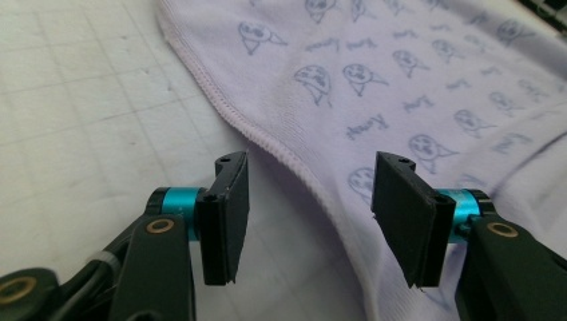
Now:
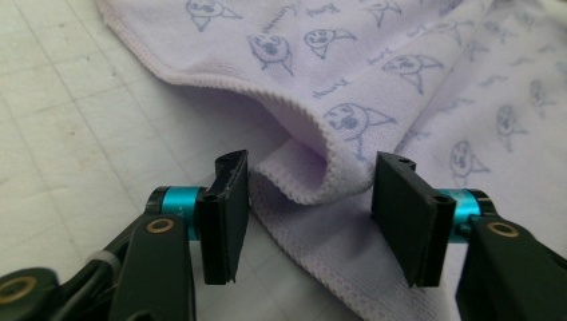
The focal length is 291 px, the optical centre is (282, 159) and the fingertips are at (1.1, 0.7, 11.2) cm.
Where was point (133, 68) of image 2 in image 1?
[187, 84]
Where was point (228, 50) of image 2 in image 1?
[274, 75]
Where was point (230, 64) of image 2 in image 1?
[275, 90]
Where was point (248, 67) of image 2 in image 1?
[291, 93]
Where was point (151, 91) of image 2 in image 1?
[203, 108]
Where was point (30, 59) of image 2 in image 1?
[96, 68]
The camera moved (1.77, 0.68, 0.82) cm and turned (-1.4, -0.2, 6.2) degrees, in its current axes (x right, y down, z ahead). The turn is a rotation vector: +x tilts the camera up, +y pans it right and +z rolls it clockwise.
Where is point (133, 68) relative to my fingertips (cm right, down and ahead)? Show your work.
In image 1: (187, 84)
Lens distortion: small
Corrected for the turn = (187, 84) rotated by (1.4, 0.2, -6.2) degrees = (180, 87)
Disparity in x = 180 - 133 = 47 px
Pixels from centre = 180 - 282 = -102 px
Depth = (focal length · move right - pixels from centre · move ahead) / disparity = (291 · 1.77 - (-102) · 0.82) / 47 = (515.07 - (-83.64)) / 47 = 598.71 / 47 = 12.7 cm
Right of the camera = (x - centre x) · depth / focal length = (133 - 282) · 12.7 / 291 = -6.5 cm
Down from the camera = (y - centre y) · depth / focal length = (68 - 159) · 12.7 / 291 = -4.0 cm
Offset = (right, down, depth) - fingertips = (-6.5, -4.0, 12.7) - (1.1, 0.7, 11.2) = (-7.6, -4.7, 1.5) cm
If I closed now, would that point be between the fingertips? no
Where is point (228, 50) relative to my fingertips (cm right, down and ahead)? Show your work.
In image 1: (274, 75)
Lens distortion: small
Corrected for the turn = (274, 75) rotated by (1.4, 0.2, -6.2) degrees = (265, 69)
Disparity in x = 265 - 228 = 37 px
Pixels from centre = 265 - 282 = -17 px
Depth = (focal length · move right - pixels from centre · move ahead) / disparity = (291 · 1.77 - (-17) · 0.82) / 37 = (515.07 - (-13.94)) / 37 = 529.01 / 37 = 14.3 cm
Right of the camera = (x - centre x) · depth / focal length = (228 - 282) · 14.3 / 291 = -2.7 cm
Down from the camera = (y - centre y) · depth / focal length = (50 - 159) · 14.3 / 291 = -5.4 cm
Offset = (right, down, depth) - fingertips = (-2.7, -5.4, 14.3) - (1.1, 0.7, 11.2) = (-3.8, -6.1, 3.1) cm
If I closed now, would that point be between the fingertips? no
